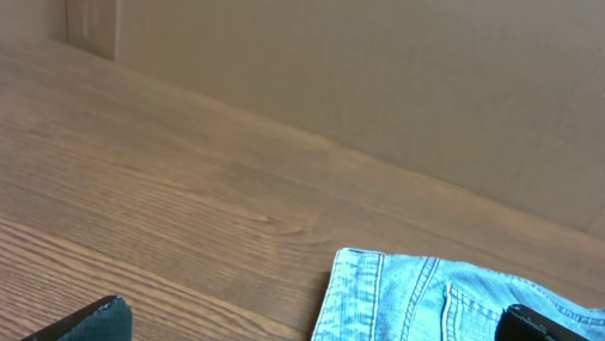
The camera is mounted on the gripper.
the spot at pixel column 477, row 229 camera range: 20 in.
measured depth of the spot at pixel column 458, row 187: 24 in.
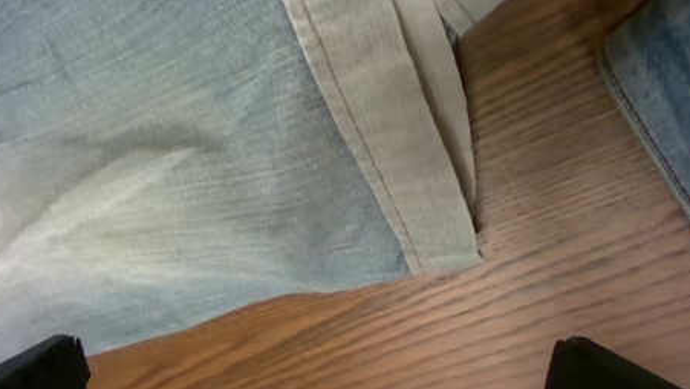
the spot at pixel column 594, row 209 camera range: 9 in.
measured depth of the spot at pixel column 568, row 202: 9 in.
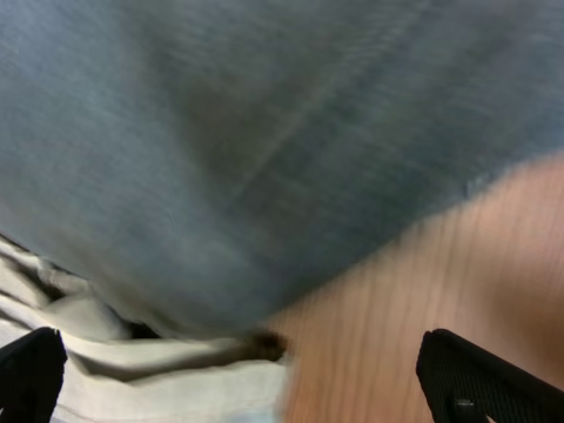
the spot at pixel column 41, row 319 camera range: 8 in.
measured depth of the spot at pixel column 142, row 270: 8 in.
